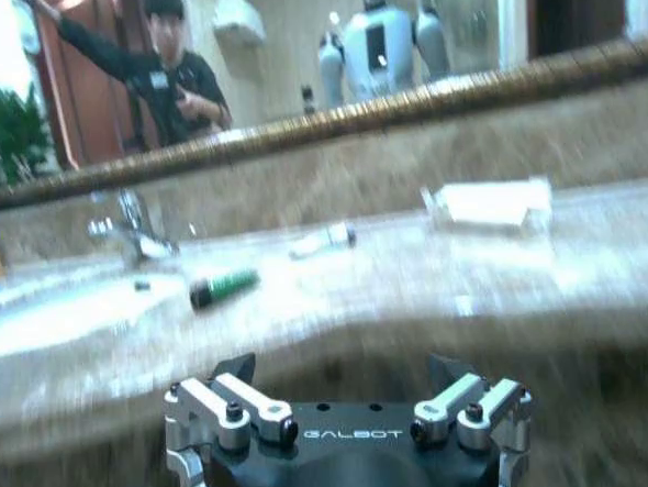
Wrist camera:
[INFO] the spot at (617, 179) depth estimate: 0.613 m.
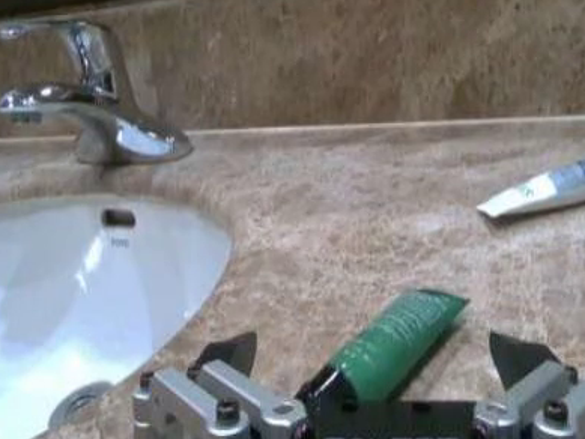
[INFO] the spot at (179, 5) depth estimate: 0.573 m.
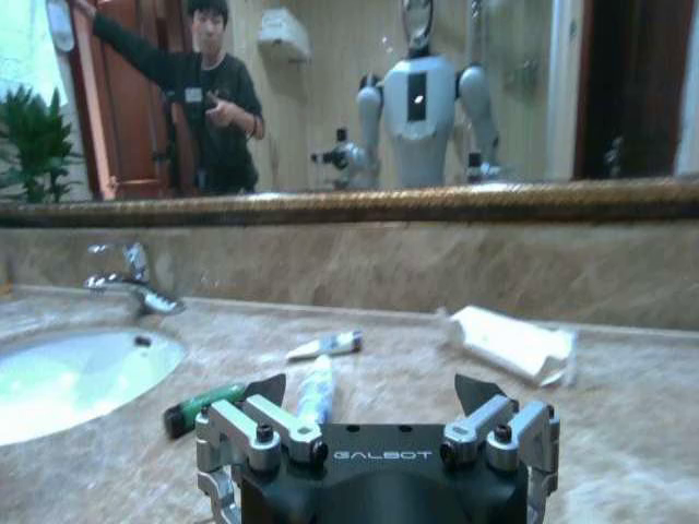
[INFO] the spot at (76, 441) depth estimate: 0.406 m.
